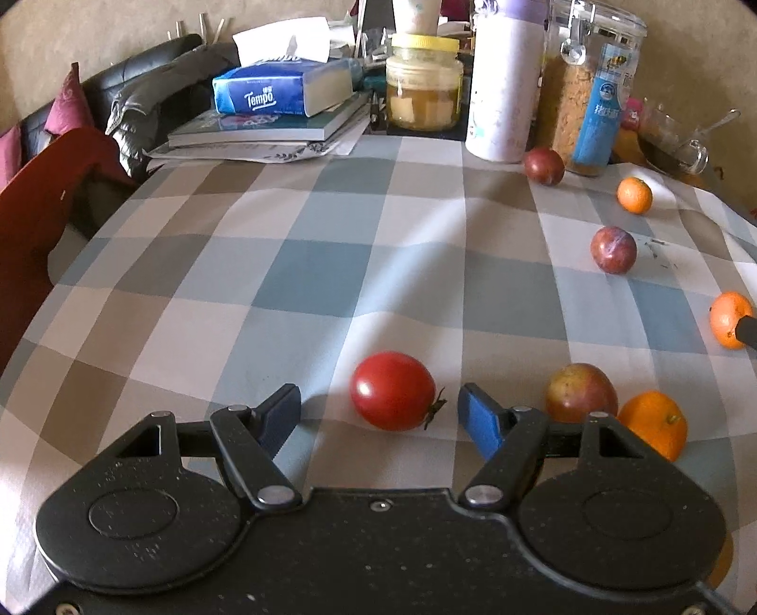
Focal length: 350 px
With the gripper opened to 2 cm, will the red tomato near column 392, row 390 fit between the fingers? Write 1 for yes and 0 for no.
0
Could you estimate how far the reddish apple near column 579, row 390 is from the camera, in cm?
Around 13.2 cm.
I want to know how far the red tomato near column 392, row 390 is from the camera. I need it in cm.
Somewhere near 13.9 cm.
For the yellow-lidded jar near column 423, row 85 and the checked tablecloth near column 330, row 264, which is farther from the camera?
Farther: the yellow-lidded jar
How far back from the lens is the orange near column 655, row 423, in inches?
Close to 4.6 in.
